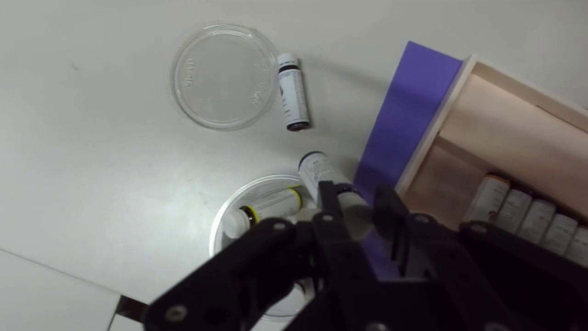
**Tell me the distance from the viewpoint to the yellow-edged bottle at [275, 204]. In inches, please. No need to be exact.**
12

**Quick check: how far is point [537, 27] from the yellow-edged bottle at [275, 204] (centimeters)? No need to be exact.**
34

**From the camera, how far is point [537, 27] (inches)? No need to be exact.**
14

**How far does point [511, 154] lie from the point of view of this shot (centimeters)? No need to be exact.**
35

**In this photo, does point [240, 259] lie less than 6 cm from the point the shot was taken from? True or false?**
False.

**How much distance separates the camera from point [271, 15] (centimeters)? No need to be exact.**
37

